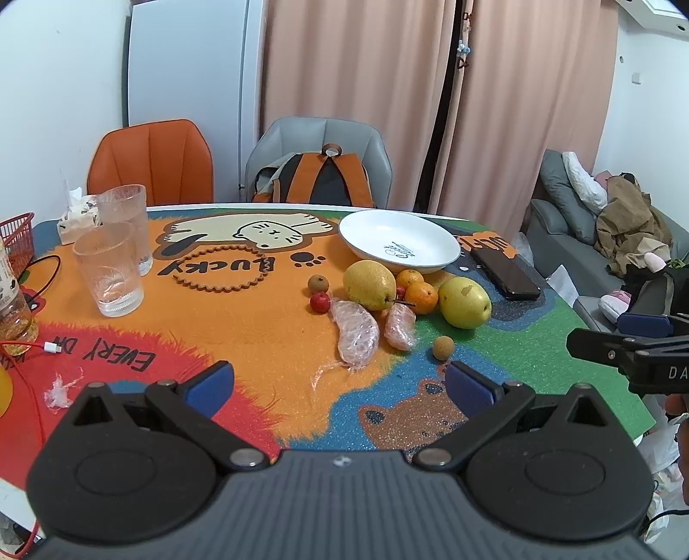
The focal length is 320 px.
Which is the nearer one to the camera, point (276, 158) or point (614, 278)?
point (276, 158)

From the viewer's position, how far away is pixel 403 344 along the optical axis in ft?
1.134

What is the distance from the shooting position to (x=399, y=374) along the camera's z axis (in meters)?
0.327

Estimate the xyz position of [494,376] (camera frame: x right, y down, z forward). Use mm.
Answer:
(179, 104, 334)

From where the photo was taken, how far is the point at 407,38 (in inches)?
50.78

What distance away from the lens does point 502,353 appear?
0.366 meters

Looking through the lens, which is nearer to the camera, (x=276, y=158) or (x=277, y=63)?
(x=276, y=158)

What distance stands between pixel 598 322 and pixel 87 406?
139.5 cm

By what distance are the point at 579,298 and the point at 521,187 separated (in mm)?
1125

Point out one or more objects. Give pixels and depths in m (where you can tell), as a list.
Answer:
- black phone (504, 273): 0.517 m
- red cable (33, 343)
- empty white plate (398, 243): 0.568 m

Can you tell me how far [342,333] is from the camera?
0.354 meters

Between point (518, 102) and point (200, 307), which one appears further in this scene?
point (518, 102)

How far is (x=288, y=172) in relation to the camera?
3.031 feet

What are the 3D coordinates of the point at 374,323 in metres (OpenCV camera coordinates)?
(0.037, 0.040, 0.354)

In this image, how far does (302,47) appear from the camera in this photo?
4.229ft

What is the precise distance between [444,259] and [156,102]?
1.194 metres

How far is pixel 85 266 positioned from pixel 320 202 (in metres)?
0.687

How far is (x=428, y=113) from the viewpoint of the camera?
1.530 meters
